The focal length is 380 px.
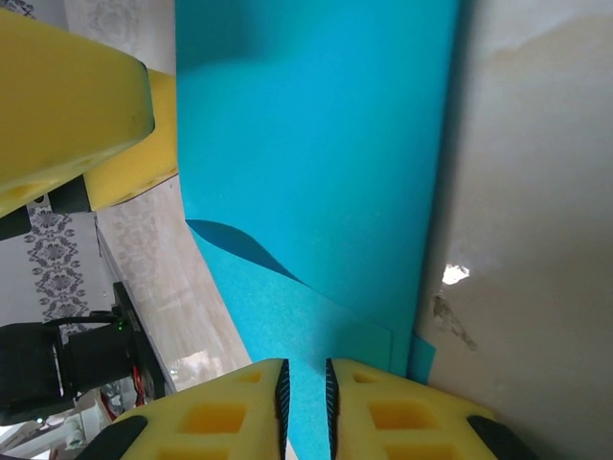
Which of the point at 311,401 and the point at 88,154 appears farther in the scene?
the point at 311,401

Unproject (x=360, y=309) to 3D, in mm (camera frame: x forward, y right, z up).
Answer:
(82, 12, -16)

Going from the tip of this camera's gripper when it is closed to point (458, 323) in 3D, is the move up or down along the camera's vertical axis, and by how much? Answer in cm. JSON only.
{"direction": "up", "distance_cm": 1.9}

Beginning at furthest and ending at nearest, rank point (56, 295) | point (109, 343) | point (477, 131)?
point (56, 295) > point (109, 343) > point (477, 131)

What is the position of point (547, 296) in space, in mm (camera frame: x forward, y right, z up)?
(56, 36, -9)

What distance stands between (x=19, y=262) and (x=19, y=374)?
1.142 ft

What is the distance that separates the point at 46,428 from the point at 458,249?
661 millimetres

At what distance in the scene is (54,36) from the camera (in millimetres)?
60

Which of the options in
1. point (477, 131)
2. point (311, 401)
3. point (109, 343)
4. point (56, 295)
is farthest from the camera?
point (56, 295)

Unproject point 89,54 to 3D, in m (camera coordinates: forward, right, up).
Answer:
(0.064, -0.037, 0.031)

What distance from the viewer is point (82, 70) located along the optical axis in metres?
0.063

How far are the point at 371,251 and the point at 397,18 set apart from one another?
0.041 metres

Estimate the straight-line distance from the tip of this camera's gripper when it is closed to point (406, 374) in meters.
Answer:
0.025

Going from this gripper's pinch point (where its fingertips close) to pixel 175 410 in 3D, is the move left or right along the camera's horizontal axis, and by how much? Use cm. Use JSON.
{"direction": "left", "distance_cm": 2.4}

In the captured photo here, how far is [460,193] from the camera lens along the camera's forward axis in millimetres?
65

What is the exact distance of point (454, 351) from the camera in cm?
7.1

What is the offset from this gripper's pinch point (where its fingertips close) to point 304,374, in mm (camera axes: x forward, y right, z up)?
(11, -1, -4)

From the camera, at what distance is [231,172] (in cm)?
10.7

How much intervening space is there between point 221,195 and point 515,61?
8.2 centimetres

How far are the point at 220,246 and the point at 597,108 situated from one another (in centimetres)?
9.8

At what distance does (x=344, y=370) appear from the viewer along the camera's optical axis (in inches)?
3.19

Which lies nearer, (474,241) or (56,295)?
(474,241)

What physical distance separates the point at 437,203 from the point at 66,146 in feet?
0.213

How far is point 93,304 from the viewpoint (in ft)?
2.304

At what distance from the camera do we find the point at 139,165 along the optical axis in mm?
130

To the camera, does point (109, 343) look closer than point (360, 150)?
No

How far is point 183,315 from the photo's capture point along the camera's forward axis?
9.49 inches
